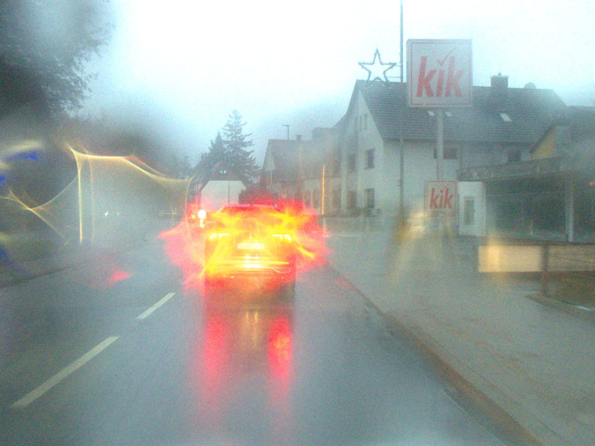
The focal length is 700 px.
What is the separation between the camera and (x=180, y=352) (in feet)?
24.5

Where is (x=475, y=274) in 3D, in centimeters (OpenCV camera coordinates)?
(396, 109, 1570)

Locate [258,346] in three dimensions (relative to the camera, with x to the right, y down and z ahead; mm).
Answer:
(-721, 2169, 12780)

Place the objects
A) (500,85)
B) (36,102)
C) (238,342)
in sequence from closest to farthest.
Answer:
(238,342) < (36,102) < (500,85)

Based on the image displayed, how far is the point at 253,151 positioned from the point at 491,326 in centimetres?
576

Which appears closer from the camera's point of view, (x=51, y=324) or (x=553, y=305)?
(x=51, y=324)

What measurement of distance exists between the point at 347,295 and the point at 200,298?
2816 millimetres

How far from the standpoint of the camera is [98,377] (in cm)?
634

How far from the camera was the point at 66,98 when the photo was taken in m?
19.9

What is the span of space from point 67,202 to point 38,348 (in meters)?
49.2

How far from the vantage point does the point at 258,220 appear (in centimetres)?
1279

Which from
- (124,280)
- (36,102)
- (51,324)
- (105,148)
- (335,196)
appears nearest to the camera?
(51,324)

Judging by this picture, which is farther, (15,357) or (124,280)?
(124,280)

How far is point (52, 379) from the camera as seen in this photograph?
611 cm

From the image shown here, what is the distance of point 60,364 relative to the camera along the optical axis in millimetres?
6527

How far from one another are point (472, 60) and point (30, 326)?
55.0ft

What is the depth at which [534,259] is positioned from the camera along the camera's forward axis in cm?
1585

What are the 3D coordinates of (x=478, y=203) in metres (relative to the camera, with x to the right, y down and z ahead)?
(10.09, -1.05, 39.28)

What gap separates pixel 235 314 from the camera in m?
12.8

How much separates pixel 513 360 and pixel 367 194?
154 ft

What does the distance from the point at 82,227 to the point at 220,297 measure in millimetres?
44684

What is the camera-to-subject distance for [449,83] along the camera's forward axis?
71.5ft
